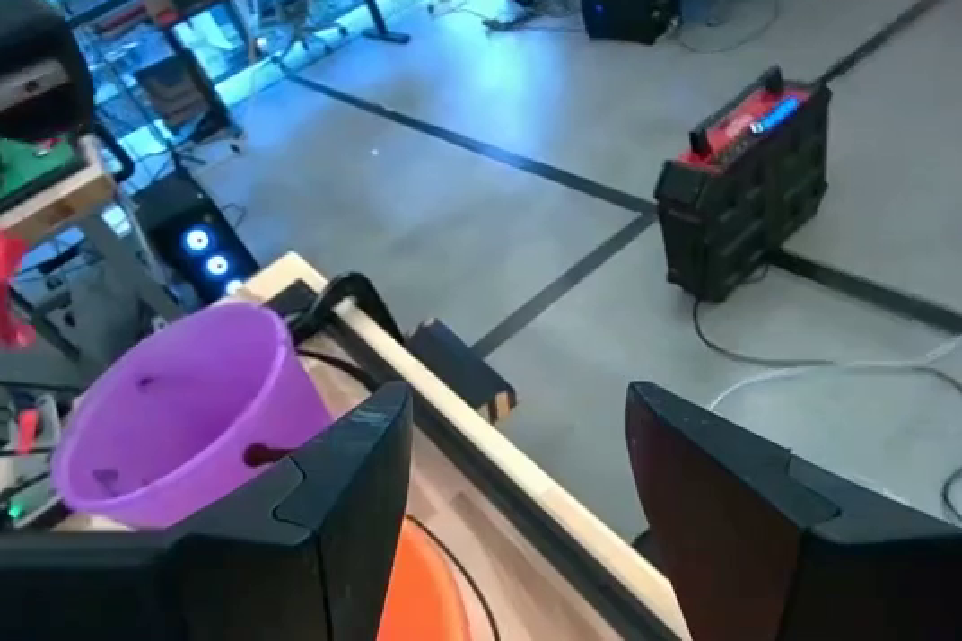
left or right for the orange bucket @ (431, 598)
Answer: Left
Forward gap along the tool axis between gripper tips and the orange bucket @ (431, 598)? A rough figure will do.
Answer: About 0.09 m
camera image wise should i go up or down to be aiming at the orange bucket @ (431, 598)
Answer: Down
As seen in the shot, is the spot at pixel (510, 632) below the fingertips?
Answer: Yes
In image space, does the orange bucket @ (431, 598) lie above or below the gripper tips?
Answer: Below
